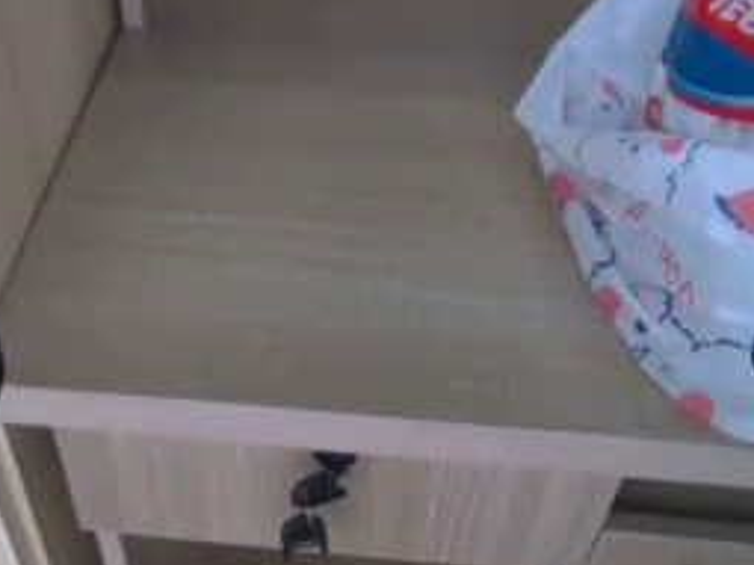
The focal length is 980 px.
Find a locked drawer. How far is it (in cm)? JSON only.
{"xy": [161, 486], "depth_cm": 51.6}
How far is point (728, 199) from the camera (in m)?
0.402
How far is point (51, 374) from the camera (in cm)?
45.6
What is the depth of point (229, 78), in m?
0.607
